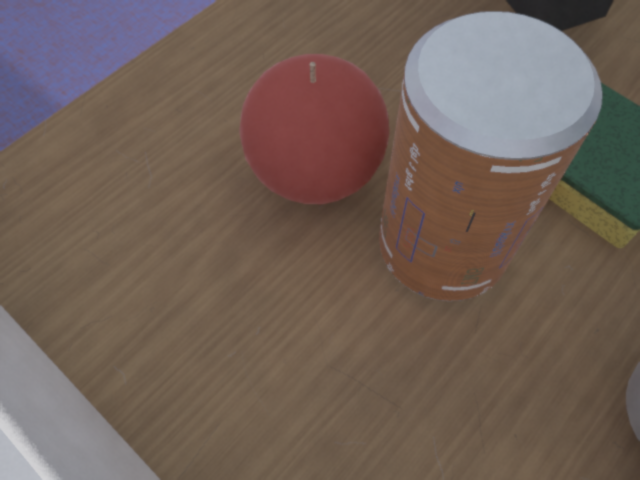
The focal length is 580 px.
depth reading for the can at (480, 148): 18.4 cm.
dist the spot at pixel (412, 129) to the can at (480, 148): 2.7 cm.
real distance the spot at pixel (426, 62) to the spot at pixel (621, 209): 14.6 cm.
